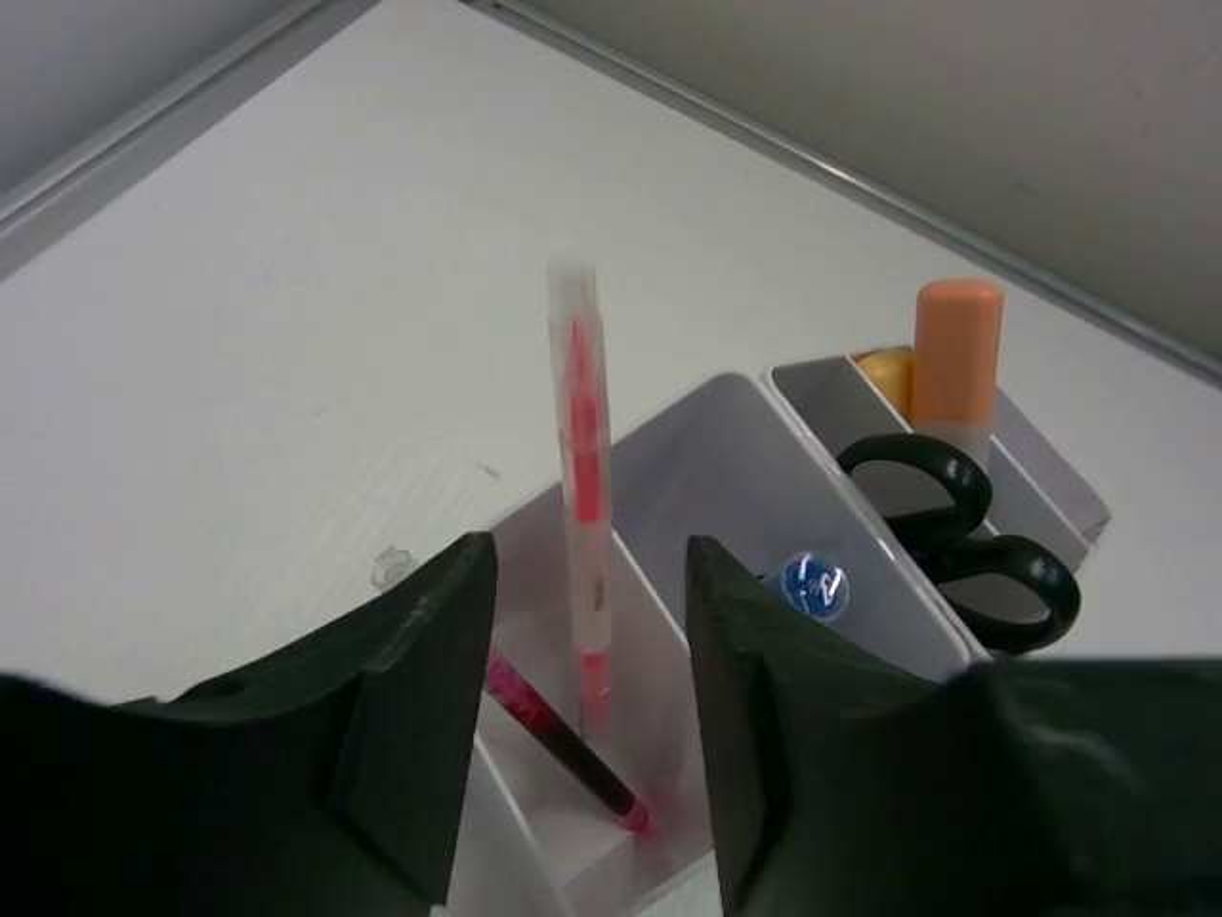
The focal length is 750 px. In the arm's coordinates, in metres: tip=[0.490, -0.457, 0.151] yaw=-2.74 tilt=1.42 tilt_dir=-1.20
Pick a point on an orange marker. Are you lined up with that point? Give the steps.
Orange marker: pixel (957, 344)
Going straight down, the gripper lands at: (527, 709)
Offset right in the picture ≈ 0.108 m
Offset up in the picture ≈ 0.078 m
Picture right, in the arm's axes = (cos(yaw), sin(yaw)) = (cos(-2.74), sin(-2.74)) = (-0.920, -0.391)
Picture up, in the arm's axes = (-sin(yaw), cos(yaw)) = (0.391, -0.920)
Move = offset right * picture right + offset up * picture up = 0.108 * (-0.920, -0.391) + 0.078 * (0.391, -0.920) = (-0.069, -0.114) m
Target = tip + move = (0.490, -0.457) + (-0.069, -0.114) = (0.421, -0.571) m
Distance to move = sqrt((-0.069)^2 + (-0.114)^2) = 0.133 m
Lined up (within 0.02 m)? 0.133 >= 0.02, so no
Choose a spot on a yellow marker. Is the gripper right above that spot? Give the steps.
Yellow marker: pixel (888, 367)
Going straight down, the gripper lands at: (527, 709)
Offset right in the picture ≈ 0.097 m
Offset up in the picture ≈ 0.082 m
Picture right, in the arm's axes = (cos(yaw), sin(yaw)) = (cos(-2.74), sin(-2.74)) = (-0.920, -0.391)
Picture up, in the arm's axes = (-sin(yaw), cos(yaw)) = (0.391, -0.920)
Move = offset right * picture right + offset up * picture up = 0.097 * (-0.920, -0.391) + 0.082 * (0.391, -0.920) = (-0.057, -0.113) m
Target = tip + move = (0.490, -0.457) + (-0.057, -0.113) = (0.433, -0.570) m
Distance to move = sqrt((-0.057)^2 + (-0.113)^2) = 0.127 m
Lined up (within 0.02 m)? 0.127 >= 0.02, so no
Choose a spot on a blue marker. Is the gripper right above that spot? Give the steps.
Blue marker: pixel (812, 583)
Going straight down, the gripper lands at: (527, 709)
Offset right in the picture ≈ 0.054 m
Offset up in the picture ≈ 0.001 m
Picture right, in the arm's axes = (cos(yaw), sin(yaw)) = (cos(-2.74), sin(-2.74)) = (-0.920, -0.391)
Picture up, in the arm's axes = (-sin(yaw), cos(yaw)) = (0.391, -0.920)
Move = offset right * picture right + offset up * picture up = 0.054 * (-0.920, -0.391) + 0.001 * (0.391, -0.920) = (-0.049, -0.022) m
Target = tip + move = (0.490, -0.457) + (-0.049, -0.022) = (0.441, -0.479) m
Distance to move = sqrt((-0.049)^2 + (-0.022)^2) = 0.054 m
Lined up (within 0.02 m)? 0.054 >= 0.02, so no
